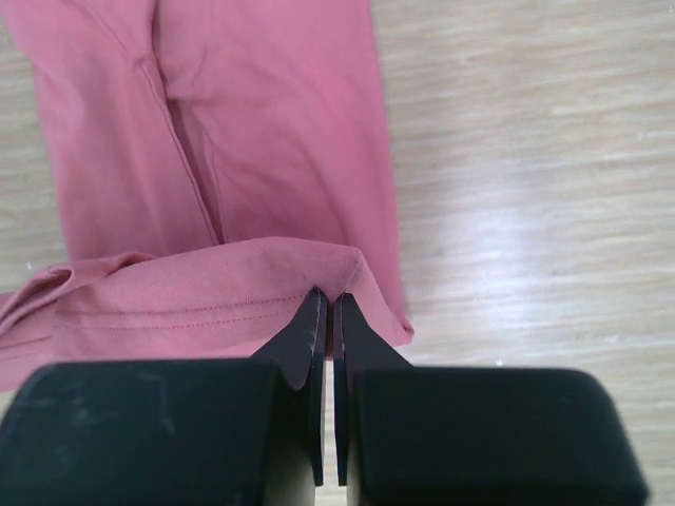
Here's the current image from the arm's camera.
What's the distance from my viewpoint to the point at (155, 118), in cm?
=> 28.0 cm
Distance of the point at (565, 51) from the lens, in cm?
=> 26.3 cm
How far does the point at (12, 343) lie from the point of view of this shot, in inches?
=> 7.6 in
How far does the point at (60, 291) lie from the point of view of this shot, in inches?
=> 6.6 in
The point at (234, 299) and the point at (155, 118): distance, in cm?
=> 17.7 cm
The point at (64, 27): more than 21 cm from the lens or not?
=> yes
